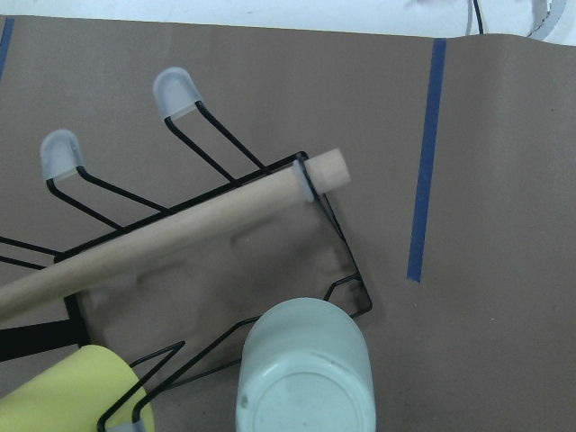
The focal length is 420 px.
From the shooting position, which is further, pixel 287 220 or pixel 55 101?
pixel 55 101

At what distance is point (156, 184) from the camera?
13.92 inches

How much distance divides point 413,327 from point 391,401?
56mm

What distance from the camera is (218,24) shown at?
1.192 feet

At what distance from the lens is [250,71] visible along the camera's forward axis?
35.3 cm

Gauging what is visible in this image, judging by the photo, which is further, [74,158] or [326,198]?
[326,198]

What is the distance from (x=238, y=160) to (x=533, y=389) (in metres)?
0.275

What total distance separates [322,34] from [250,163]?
0.123m

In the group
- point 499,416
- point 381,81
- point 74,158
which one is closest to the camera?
point 74,158

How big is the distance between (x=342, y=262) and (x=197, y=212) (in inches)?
7.19

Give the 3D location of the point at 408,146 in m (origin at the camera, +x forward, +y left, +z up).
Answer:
(0.324, -0.093, 0.056)

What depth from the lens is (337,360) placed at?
172 millimetres

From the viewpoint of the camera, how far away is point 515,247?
0.996 ft

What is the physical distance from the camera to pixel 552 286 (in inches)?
11.66

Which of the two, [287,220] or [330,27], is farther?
[330,27]

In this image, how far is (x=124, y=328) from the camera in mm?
341

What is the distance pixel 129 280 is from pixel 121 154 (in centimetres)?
10.9

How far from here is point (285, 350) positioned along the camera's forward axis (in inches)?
6.97

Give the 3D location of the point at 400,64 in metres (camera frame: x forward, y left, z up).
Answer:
(0.333, -0.089, 0.123)

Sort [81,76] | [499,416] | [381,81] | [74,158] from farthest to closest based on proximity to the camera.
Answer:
[81,76] → [381,81] → [499,416] → [74,158]

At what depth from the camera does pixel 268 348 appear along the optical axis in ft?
0.609

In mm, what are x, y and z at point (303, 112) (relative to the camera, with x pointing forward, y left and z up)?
(341, -12, 86)

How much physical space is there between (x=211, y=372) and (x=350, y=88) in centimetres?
24.9
